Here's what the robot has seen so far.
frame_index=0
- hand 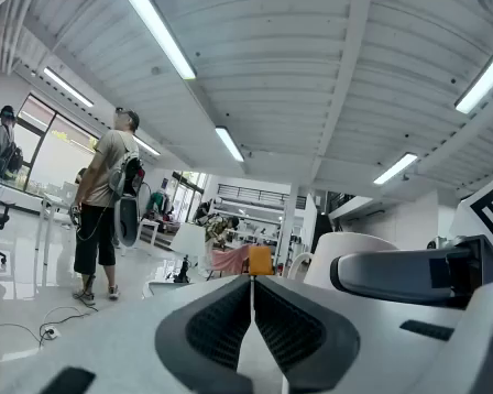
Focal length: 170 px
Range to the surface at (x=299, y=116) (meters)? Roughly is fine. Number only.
2.4
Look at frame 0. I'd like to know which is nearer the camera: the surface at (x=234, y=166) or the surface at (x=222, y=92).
surface at (x=222, y=92)
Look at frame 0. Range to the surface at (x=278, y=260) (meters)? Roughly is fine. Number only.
4.0
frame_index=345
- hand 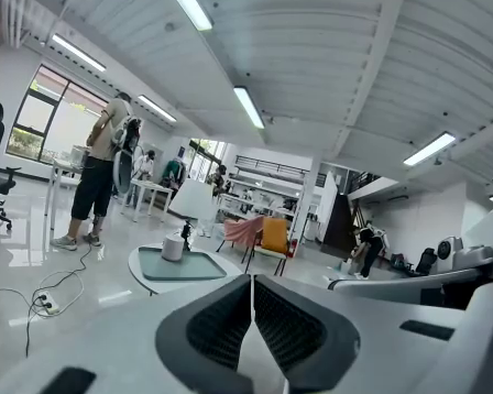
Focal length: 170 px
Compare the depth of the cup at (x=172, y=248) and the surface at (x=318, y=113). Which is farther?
surface at (x=318, y=113)
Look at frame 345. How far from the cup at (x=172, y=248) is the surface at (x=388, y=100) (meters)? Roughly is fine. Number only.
3.0
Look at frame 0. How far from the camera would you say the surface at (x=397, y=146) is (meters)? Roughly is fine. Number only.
2.2
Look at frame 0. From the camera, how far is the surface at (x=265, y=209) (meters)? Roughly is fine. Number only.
4.4
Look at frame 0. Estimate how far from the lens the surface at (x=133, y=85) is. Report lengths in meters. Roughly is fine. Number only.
2.2
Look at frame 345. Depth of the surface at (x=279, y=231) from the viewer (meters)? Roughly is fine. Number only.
2.3
